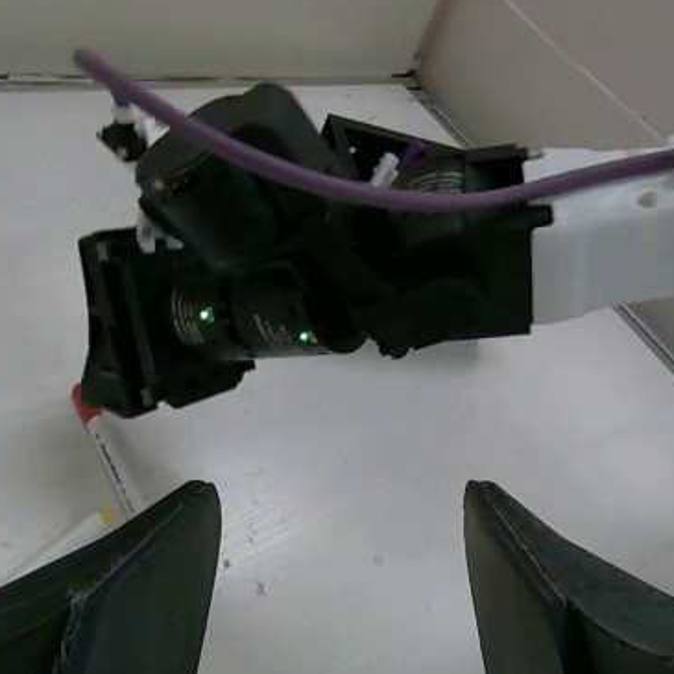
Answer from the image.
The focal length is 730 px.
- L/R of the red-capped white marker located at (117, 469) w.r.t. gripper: Left.
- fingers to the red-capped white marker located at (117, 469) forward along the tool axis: 7.4 inches.
